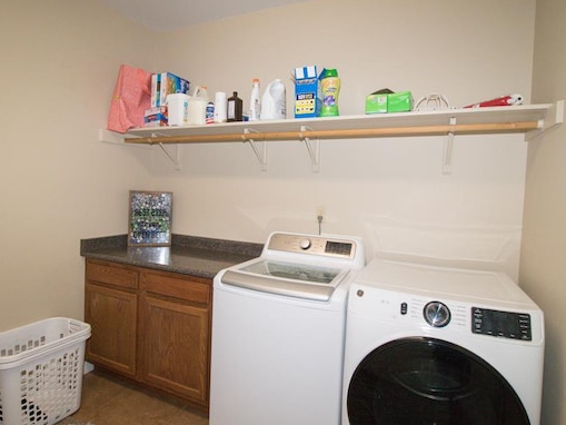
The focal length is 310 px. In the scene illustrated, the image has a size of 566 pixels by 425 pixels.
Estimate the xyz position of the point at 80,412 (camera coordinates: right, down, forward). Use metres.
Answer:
(-1.17, 1.15, 1.76)

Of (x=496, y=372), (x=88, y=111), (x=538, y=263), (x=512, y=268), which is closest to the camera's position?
(x=496, y=372)

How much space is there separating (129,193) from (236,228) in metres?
0.90

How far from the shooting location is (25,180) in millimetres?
1746

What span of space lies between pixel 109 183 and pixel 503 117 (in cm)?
246

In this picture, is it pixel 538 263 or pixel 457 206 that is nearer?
pixel 538 263

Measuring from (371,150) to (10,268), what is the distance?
222 cm

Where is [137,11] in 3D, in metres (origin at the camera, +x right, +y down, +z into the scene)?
(-1.07, -1.47, 2.21)

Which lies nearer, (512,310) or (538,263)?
(512,310)

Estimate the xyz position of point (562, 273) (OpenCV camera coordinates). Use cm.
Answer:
(103, 22, 121)

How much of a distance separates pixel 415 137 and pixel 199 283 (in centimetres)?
147

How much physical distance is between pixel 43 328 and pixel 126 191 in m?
1.05

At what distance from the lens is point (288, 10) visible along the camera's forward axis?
209 cm

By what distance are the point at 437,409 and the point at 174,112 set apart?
206 cm

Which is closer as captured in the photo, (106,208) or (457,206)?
(457,206)

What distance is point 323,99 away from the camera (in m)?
1.70

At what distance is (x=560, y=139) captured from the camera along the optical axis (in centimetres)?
126

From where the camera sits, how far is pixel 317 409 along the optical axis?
1299 millimetres

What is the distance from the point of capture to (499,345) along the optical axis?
1052 millimetres

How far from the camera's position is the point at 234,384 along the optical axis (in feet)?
4.78

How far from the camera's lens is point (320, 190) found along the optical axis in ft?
6.68

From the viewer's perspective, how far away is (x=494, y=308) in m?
1.10

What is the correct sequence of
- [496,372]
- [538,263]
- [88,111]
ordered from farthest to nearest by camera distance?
[88,111] > [538,263] > [496,372]
